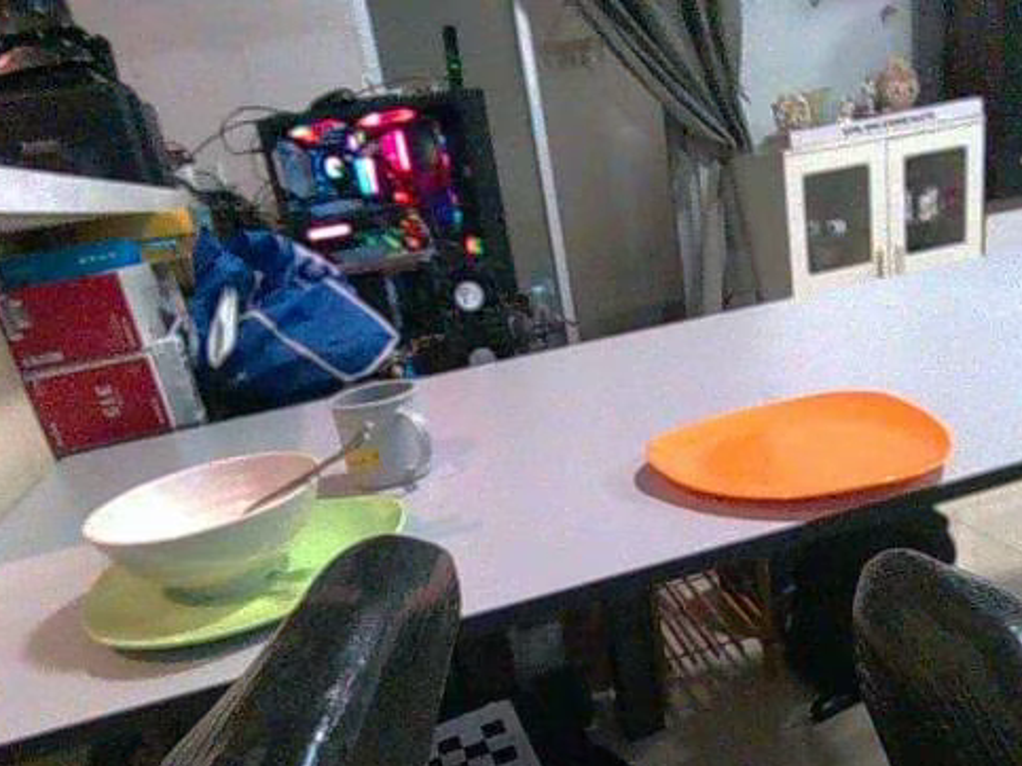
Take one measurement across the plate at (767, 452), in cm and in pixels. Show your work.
Physical size ~ 21.0 cm
Endpoints: (653, 469), (945, 428)
Size in pixels = sqrt((945 - 653)**2 + (469 - 428)**2) = 295 px
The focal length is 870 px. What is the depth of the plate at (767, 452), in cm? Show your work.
Depth = focal length * physical size / size in pixels = 870 * 21.0 / 295 = 61.9 cm
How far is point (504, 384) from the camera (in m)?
0.990
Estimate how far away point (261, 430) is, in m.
0.974
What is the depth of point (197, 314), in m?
1.123
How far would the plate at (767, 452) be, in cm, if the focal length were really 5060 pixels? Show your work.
Depth = focal length * physical size / size in pixels = 5060 * 21.0 / 295 = 360.2 cm
